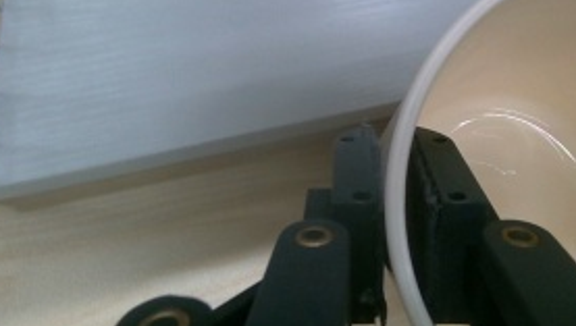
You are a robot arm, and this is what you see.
estimated depth of the spot at pixel column 213, row 160 ... 7.7 inches
camera proximity the spot at pixel column 161, row 40 vs the spot at pixel column 331, row 233 ... the spot at pixel column 331, row 233
the spot at pixel column 375, row 30 distance from the spot at pixel column 331, row 233 ... 6.2 inches
distance camera to the spot at pixel column 364, row 104 ... 7.4 inches
the spot at pixel column 302, row 192 depth from viewpoint ... 7.4 inches
camera depth of the spot at pixel column 375, row 30 ... 8.2 inches
Euclidean distance the spot at pixel column 364, row 104 to the spot at pixel column 213, row 160 ... 2.7 inches
